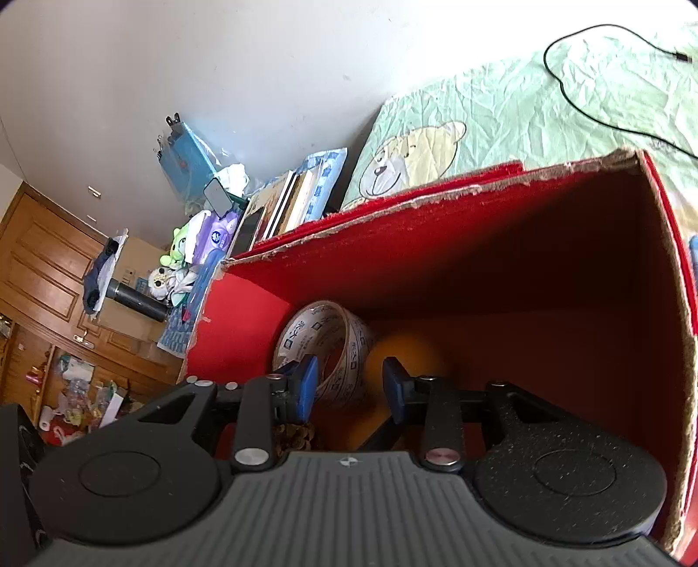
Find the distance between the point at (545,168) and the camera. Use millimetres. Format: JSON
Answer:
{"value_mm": 99}
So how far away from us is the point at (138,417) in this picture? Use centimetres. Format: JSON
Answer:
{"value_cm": 6.2}
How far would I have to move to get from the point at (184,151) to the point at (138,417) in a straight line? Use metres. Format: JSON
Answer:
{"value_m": 0.827}
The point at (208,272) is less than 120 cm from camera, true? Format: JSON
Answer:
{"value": true}
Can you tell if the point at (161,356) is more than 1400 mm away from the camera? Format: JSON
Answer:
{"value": false}
